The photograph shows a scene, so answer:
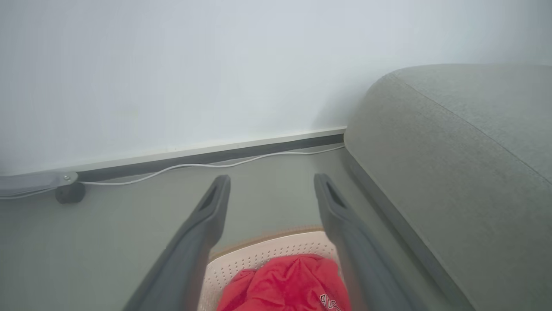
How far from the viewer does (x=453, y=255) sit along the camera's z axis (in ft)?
1.225

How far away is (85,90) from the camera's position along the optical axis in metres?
0.449

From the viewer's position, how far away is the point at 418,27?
0.585m

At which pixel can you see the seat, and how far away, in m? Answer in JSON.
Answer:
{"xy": [452, 164], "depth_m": 0.360}

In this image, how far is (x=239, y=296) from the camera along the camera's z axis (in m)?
0.382

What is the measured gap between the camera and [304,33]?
20.12 inches

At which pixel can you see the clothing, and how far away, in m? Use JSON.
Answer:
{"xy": [289, 285], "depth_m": 0.391}

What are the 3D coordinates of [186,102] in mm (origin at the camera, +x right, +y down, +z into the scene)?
(-235, -162, 544)

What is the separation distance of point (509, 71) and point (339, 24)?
0.434 metres

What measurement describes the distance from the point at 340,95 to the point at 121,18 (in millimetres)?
590

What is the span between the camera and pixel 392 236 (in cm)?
56.9

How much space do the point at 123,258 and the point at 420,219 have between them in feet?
2.176

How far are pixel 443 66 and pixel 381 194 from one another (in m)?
0.351

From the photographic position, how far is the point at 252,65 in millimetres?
529

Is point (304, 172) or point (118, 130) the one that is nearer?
point (118, 130)

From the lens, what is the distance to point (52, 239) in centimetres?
48.4

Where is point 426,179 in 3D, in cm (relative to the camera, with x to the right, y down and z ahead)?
(29.3, 2.8, 40.7)

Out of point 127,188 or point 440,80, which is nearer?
point 440,80

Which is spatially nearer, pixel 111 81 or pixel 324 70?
pixel 111 81
